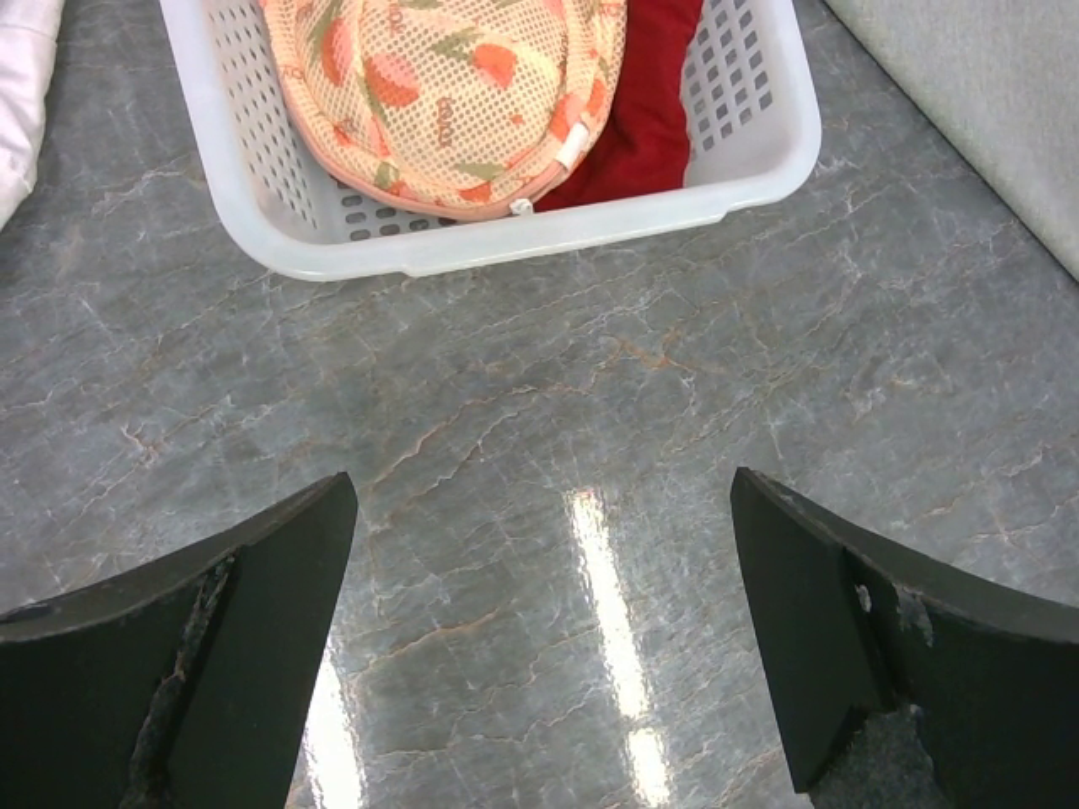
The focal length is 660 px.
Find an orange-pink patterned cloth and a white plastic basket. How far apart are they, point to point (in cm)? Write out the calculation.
Orange-pink patterned cloth: at (450, 108), depth ≈ 31.5 cm
White plastic basket: at (282, 181), depth ≈ 29.3 cm
Gap across the image ≈ 8.3 cm
Depth gap = 31.5 - 29.3 = 2.2 cm
Distance = √(gap across the image² + depth gap²) = √(8.3² + 2.2²) = 8.6 cm
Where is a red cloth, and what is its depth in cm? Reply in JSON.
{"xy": [638, 155], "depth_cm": 34.3}
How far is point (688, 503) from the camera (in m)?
0.38
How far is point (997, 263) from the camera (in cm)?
45.7
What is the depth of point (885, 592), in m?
0.08
